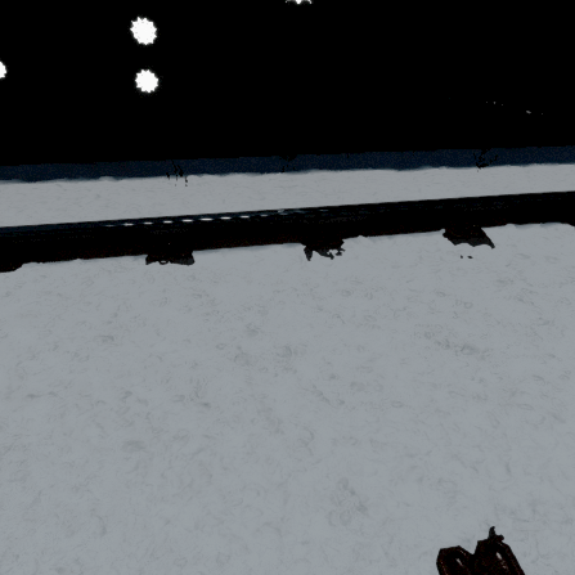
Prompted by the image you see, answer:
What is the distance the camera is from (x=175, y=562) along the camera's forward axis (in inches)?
47.2

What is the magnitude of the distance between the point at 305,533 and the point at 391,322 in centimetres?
108

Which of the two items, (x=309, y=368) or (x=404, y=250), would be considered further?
(x=404, y=250)

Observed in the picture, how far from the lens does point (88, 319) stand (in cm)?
200

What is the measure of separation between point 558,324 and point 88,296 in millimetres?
2381

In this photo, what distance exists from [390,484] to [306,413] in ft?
1.24

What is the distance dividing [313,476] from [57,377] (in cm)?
112

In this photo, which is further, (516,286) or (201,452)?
(516,286)

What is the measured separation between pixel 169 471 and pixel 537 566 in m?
1.15

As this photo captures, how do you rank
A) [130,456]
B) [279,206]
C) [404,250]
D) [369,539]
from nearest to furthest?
1. [369,539]
2. [130,456]
3. [404,250]
4. [279,206]

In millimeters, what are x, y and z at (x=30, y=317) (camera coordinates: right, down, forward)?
(-1248, 139, 1988)

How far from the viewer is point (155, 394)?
5.50ft

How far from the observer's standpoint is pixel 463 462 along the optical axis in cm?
149

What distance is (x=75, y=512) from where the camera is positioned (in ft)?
4.27

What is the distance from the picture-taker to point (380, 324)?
2.05 metres

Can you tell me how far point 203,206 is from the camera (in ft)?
9.36

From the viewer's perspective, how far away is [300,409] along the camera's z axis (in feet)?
5.35

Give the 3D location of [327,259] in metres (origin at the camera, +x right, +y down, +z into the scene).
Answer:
(0.24, -0.17, 2.46)

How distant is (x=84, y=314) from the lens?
202cm

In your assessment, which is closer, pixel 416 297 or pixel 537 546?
pixel 537 546

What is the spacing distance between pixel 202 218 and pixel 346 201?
118 centimetres

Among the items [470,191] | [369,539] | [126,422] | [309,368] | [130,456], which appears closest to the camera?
[369,539]

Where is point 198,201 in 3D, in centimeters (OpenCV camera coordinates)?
(-64, -63, 293)
